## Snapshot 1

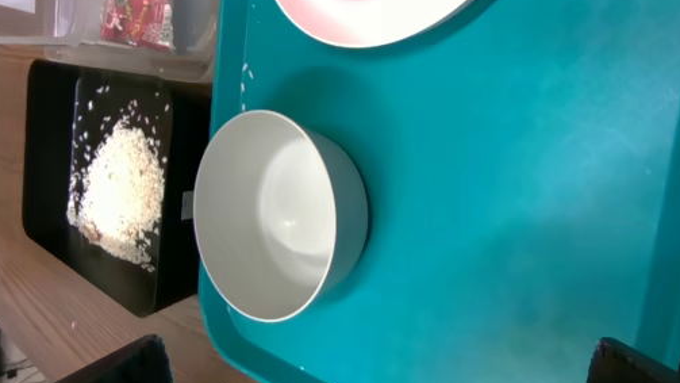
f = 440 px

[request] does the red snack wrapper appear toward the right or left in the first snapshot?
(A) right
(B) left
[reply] (B)
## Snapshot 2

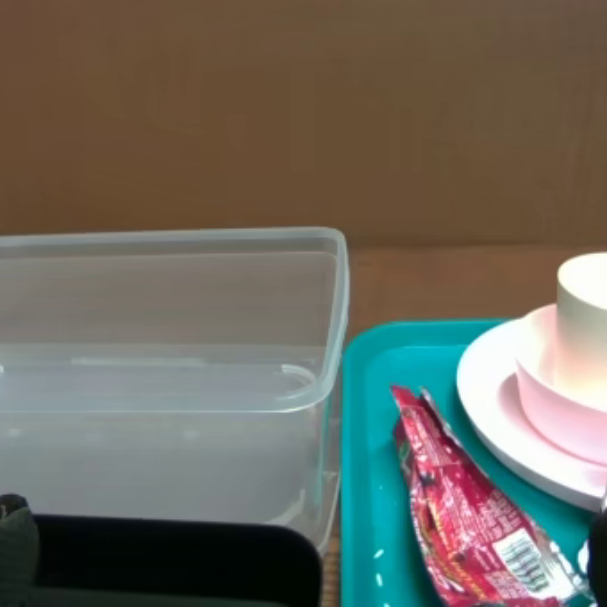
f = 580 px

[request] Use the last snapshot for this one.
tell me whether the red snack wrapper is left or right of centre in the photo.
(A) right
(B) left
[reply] (A)
